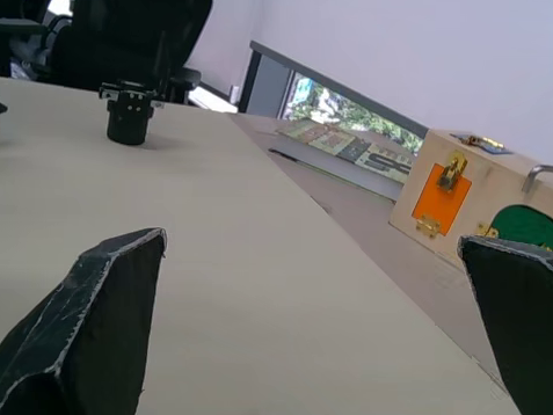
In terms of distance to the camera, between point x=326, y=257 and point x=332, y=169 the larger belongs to point x=332, y=169.
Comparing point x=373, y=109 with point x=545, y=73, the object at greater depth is point x=373, y=109.
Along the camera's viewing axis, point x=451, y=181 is fifty-two centimetres out.
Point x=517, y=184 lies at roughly forty-seven centimetres from the camera.
